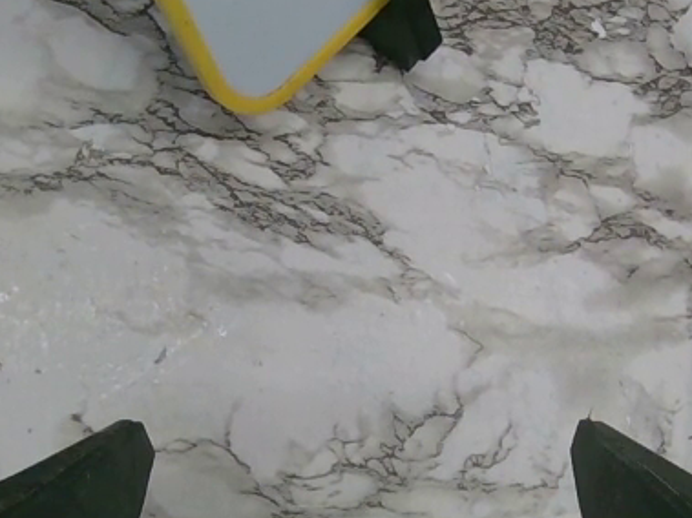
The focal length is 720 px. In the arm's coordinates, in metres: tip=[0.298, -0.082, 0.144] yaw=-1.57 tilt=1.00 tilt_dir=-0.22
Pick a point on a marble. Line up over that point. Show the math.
Marble: at (661, 205)
Where the gripper would land: (263, 423)
Offset right in the picture ~ 0.183 m
Offset up in the picture ~ 0.100 m
Picture right, in the arm's axes = (cos(yaw), sin(yaw)) = (cos(-1.57), sin(-1.57)) = (0.001, -1.000)
Picture up, in the arm's axes = (-sin(yaw), cos(yaw)) = (1.000, 0.001)
Move = offset right * picture right + offset up * picture up = 0.183 * (0.001, -1.000) + 0.100 * (1.000, 0.001) = (0.100, -0.183) m
Goal = tip + move = (0.298, -0.082) + (0.100, -0.183) = (0.398, -0.265) m
Length of the move = sqrt(0.100**2 + (-0.183)**2) = 0.209 m
Lined up to begin with (within 0.02 m)? 0.209 >= 0.02, so no
